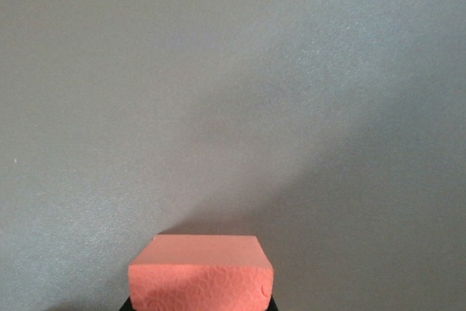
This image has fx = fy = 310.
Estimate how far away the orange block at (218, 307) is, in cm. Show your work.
True span ≈ 5.5 cm
Endpoints: (133, 307), (267, 307)
Span in pixels = 267 - 133 = 134 px
Depth = focal length × true span / span in pixels = 310 × 5.5 / 134 = 12.7 cm
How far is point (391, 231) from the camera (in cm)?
18.7
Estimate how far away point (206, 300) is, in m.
0.127
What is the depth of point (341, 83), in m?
0.180
